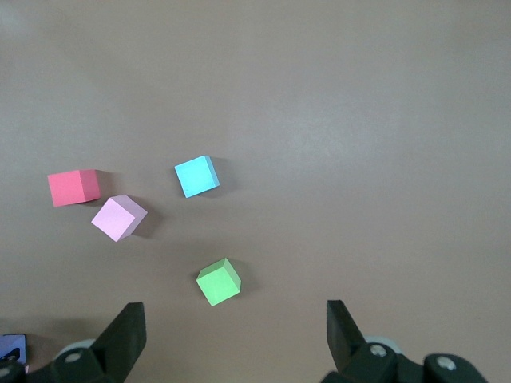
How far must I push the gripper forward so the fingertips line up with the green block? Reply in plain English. Roughly 395 mm ahead of the tips.
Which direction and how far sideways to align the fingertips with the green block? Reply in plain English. Estimate: 56 mm left.
